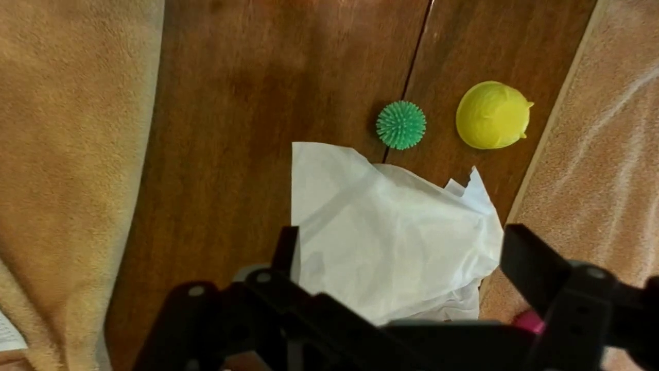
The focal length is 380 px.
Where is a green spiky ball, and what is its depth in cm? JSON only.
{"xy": [401, 125], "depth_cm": 29.6}
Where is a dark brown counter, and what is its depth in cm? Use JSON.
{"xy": [221, 155], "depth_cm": 30.6}
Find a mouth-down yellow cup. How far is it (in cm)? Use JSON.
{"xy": [492, 117], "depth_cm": 30.4}
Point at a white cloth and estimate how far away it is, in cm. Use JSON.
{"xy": [391, 237], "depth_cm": 34.2}
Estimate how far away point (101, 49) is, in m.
0.27
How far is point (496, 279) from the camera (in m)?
0.38
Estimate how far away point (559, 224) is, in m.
0.38
